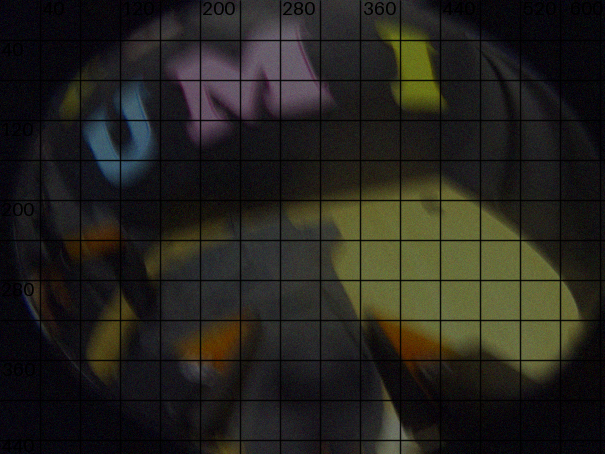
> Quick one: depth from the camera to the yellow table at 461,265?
266 mm
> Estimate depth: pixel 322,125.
435 mm
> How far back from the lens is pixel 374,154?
499 mm
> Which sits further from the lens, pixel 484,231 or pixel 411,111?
pixel 411,111
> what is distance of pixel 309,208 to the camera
626 mm
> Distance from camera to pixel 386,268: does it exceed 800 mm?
no
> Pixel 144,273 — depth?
288 mm
